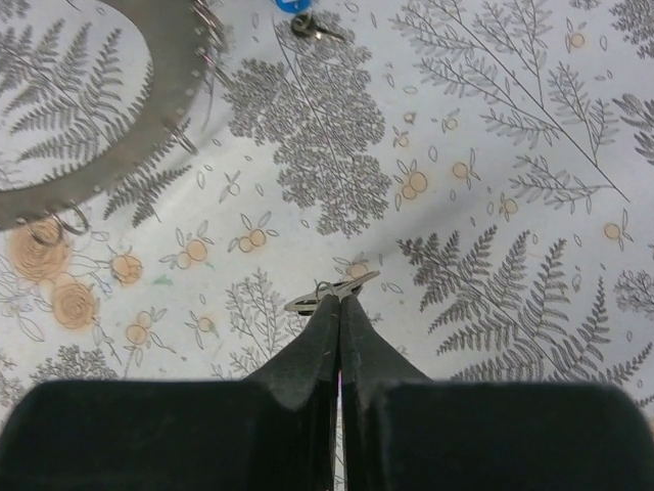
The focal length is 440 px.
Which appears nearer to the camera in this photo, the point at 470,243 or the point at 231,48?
the point at 470,243

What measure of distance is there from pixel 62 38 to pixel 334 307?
26.1cm

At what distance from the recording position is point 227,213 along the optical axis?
0.846 ft

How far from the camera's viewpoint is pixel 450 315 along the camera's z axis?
9.48 inches

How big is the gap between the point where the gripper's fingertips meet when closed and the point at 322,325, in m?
0.037

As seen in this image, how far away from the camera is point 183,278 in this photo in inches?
10.20

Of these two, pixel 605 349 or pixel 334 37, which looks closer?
pixel 605 349

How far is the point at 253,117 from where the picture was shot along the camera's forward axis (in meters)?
0.259

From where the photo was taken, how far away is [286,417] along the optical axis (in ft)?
0.140

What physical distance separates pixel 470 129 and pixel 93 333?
248 millimetres

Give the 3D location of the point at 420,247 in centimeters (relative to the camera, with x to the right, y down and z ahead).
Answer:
(5.2, 0.1, 24.4)

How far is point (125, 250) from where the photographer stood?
264 millimetres

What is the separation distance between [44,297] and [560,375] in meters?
0.301

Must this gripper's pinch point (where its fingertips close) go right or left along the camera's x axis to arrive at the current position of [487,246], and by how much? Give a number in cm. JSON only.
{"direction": "right", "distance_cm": 8.4}

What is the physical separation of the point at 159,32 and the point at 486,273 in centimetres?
23.8

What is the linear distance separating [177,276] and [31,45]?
6.73 inches

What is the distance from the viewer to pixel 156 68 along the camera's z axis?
0.875 feet

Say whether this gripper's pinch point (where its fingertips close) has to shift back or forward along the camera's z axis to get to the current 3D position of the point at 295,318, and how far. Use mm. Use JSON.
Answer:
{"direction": "forward", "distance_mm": 102}

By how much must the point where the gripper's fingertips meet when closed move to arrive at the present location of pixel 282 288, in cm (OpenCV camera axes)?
(-3.0, 0.5, 10.3)

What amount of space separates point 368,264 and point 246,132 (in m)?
0.104

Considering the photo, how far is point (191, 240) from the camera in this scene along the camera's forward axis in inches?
10.22

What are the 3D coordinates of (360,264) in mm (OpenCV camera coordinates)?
(19, 11, 248)

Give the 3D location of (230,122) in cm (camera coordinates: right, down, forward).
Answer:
(-5.6, -7.2, 26.0)

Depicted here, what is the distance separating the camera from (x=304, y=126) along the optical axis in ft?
0.836
